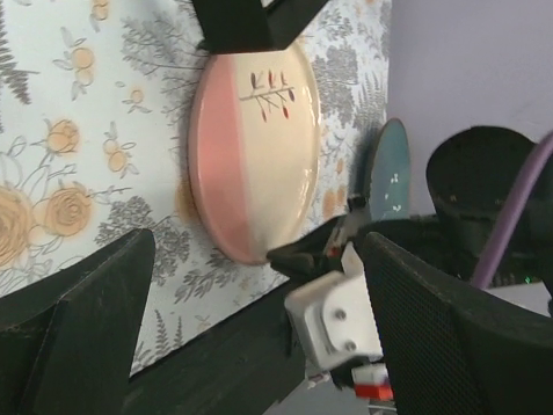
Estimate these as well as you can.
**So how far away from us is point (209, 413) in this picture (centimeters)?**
Maybe 37.8 cm.

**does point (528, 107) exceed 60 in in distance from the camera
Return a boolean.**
false

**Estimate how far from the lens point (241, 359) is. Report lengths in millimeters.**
Roughly 416 mm from the viewpoint.

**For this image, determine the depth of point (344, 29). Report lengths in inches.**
About 21.6 in from the camera.

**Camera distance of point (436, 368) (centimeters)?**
I'd estimate 8.9 cm.

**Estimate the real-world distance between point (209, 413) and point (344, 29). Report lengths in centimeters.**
About 44.4 cm apart.

